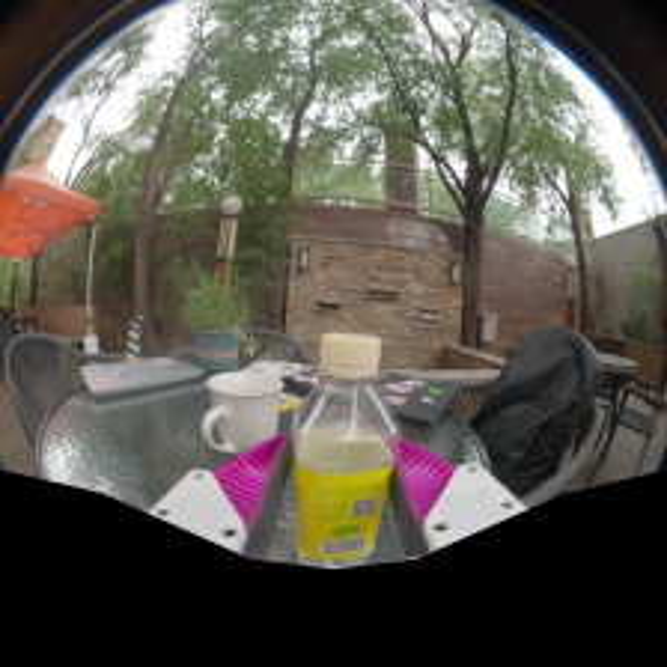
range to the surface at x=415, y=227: 10.8 ft.
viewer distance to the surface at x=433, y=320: 10.9 ft.
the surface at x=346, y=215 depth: 10.6 ft.
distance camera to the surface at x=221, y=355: 2.1 ft.
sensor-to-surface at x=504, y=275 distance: 10.7 ft.
